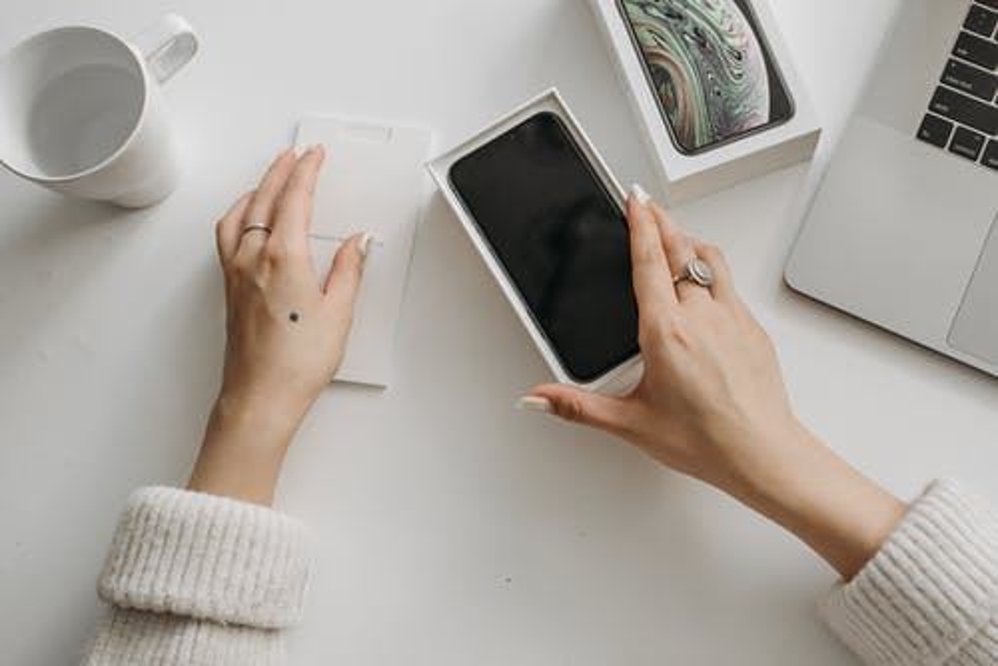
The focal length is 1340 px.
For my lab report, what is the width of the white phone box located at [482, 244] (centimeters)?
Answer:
8.2 centimeters
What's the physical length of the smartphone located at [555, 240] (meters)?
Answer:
0.138 meters
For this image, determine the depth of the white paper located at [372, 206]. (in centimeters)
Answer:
74.8 centimeters
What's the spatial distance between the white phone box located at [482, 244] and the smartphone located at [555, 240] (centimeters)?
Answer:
3.9 centimeters
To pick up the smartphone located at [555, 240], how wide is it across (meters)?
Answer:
0.070 meters
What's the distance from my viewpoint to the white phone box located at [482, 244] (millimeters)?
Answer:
710 millimeters
